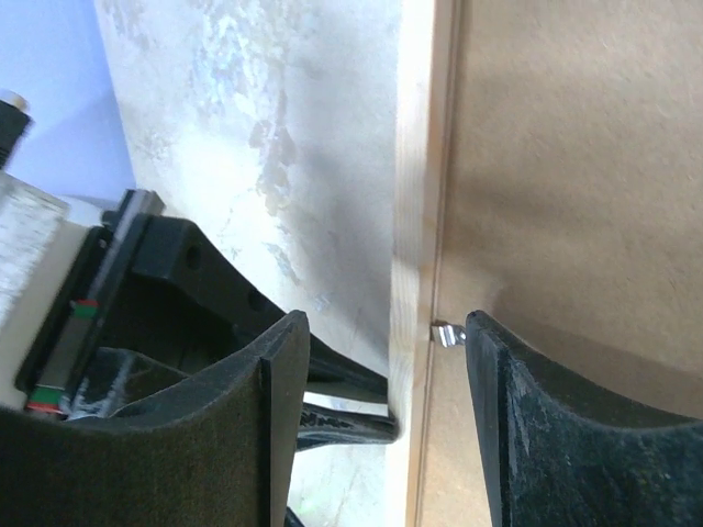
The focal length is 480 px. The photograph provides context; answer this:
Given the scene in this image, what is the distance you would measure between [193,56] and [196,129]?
4.9cm

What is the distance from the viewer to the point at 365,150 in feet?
0.639

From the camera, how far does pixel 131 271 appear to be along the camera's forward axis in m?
0.143

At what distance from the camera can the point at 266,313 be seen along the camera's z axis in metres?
0.178

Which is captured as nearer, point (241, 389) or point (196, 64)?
point (241, 389)

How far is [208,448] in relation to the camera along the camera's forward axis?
0.068m

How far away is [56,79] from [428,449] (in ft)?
1.536

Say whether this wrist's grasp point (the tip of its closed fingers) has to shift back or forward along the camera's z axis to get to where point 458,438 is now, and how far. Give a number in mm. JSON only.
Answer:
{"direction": "forward", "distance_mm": 39}

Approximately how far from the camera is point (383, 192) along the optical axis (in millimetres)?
193

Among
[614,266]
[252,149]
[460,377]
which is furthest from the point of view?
[252,149]

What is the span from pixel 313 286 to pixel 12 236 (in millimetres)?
180

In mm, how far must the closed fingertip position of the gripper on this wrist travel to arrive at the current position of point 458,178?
50

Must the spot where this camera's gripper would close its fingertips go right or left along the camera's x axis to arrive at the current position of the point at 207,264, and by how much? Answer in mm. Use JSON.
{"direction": "left", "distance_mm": 57}

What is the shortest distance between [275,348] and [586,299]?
0.085 metres

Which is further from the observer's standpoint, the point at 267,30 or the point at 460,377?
the point at 267,30

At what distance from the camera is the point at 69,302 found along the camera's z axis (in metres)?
0.138

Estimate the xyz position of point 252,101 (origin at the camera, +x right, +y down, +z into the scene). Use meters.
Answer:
(-0.052, -0.086, 0.258)

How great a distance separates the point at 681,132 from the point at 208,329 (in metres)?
0.151

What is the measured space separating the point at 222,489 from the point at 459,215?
0.356 feet

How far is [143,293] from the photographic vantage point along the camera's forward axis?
14.9cm

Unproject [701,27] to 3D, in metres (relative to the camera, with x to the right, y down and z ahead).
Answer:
(0.073, -0.049, 0.093)

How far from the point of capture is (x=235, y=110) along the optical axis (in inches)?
10.84

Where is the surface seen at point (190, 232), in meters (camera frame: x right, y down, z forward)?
(-0.048, -0.009, 0.149)

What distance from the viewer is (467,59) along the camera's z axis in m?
0.137

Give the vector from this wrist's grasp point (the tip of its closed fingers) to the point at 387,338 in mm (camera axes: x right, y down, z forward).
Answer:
(6, 18, 74)

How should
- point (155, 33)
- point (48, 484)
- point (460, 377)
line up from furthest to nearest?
point (155, 33) > point (460, 377) > point (48, 484)

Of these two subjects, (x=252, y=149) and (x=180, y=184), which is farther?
(x=180, y=184)
